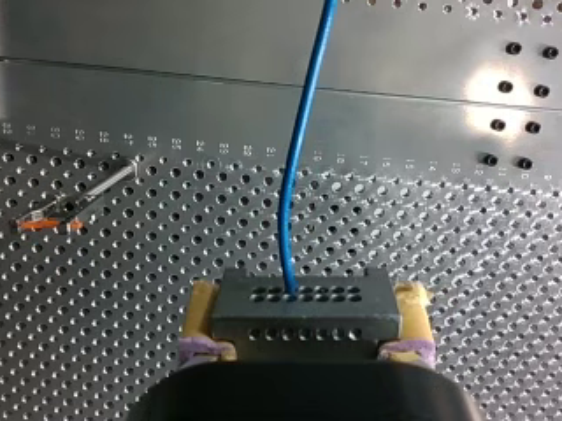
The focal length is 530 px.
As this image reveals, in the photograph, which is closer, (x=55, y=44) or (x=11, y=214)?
(x=55, y=44)

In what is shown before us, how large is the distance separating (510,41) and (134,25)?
0.976ft

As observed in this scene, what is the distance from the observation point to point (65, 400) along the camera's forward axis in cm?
52.7

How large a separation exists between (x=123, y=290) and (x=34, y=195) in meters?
0.112

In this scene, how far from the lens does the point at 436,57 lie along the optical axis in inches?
16.74

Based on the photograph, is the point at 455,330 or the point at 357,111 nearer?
the point at 357,111

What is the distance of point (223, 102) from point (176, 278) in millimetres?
167

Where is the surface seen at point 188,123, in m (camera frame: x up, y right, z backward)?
(0.072, -0.077, -0.445)

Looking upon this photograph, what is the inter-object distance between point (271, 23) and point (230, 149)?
4.17 inches

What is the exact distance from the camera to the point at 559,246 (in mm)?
468

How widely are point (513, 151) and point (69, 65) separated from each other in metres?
0.374

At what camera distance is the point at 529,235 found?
466 mm

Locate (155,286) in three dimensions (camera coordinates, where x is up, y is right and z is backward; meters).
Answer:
(-0.070, -0.115, -0.488)

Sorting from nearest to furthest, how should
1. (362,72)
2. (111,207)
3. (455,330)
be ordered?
(362,72)
(111,207)
(455,330)

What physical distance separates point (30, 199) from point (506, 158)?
41.0 centimetres

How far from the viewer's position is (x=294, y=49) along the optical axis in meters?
0.427

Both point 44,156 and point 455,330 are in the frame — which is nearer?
point 44,156

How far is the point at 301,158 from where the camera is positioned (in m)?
0.451

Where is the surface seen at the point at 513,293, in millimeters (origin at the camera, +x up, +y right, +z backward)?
(-77, 216, -483)

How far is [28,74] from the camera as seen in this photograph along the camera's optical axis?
17.23 inches

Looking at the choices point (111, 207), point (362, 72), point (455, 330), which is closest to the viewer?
point (362, 72)

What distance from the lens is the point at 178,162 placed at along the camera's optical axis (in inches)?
17.90

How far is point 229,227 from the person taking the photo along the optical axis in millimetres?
470
